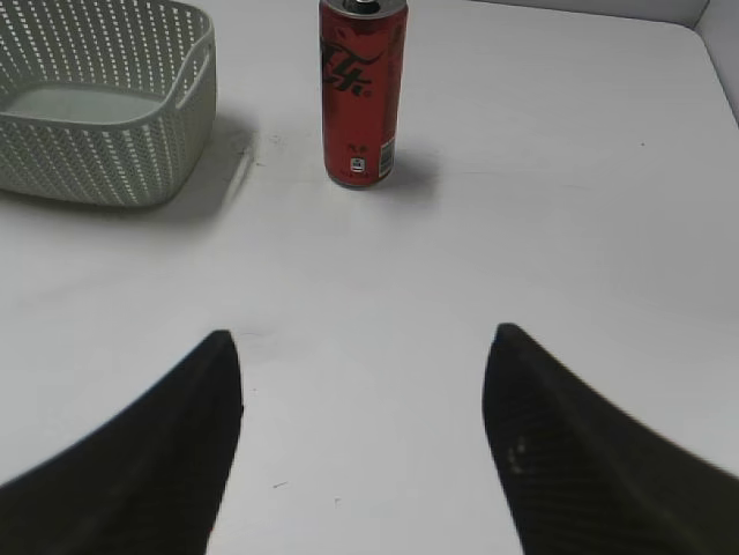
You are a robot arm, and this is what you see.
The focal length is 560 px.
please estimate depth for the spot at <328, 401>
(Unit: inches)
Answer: 12.8 inches from the camera.
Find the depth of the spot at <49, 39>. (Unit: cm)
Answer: It's about 45.8 centimeters away.
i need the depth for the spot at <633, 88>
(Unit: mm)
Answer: 532 millimeters or so.
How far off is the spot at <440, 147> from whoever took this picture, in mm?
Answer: Roughly 468 millimeters from the viewpoint.
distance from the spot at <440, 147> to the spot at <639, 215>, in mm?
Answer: Just about 161 millimeters.
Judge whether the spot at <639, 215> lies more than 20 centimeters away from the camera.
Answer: yes
